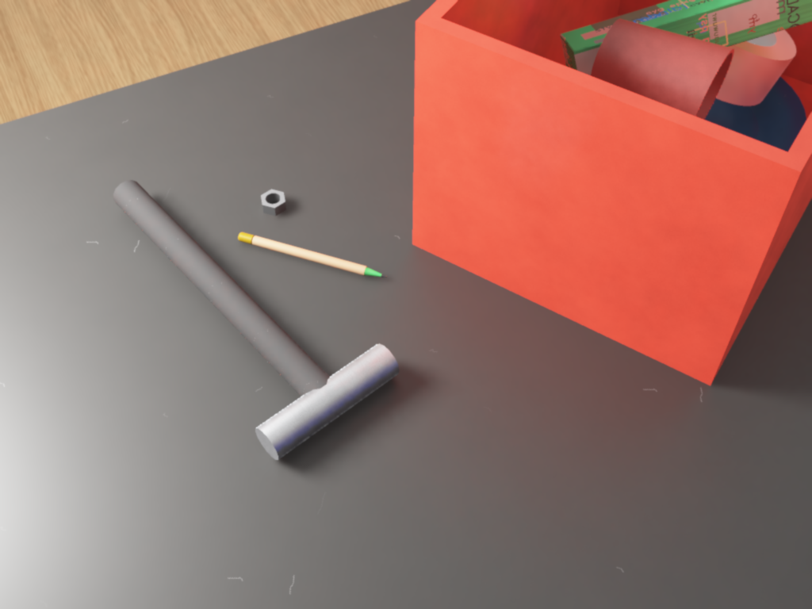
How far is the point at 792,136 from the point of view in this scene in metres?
0.904

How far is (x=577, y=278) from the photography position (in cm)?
76.5

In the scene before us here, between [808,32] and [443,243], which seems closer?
[443,243]

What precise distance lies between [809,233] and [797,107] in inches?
5.32

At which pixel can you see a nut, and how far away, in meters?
[273,197], 0.876 meters

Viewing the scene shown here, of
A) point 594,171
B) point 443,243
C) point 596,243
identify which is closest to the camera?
point 594,171

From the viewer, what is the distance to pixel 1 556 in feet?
2.231

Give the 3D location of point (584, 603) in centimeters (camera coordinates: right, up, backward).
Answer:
(11.4, -19.1, -66.2)

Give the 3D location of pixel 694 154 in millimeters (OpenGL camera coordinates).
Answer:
(175, 91, -626)

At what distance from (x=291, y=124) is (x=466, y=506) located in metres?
0.410

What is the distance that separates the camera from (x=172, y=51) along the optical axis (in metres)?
2.478

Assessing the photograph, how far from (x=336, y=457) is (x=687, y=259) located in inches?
10.86

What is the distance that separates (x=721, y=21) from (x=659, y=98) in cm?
11.1

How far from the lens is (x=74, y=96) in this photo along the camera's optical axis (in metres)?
2.377

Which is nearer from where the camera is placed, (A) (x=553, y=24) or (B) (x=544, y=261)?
(B) (x=544, y=261)

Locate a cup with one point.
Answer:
(663, 66)

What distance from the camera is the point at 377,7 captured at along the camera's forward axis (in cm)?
259.0

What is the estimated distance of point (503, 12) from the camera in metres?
0.771

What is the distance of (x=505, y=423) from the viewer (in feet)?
2.444
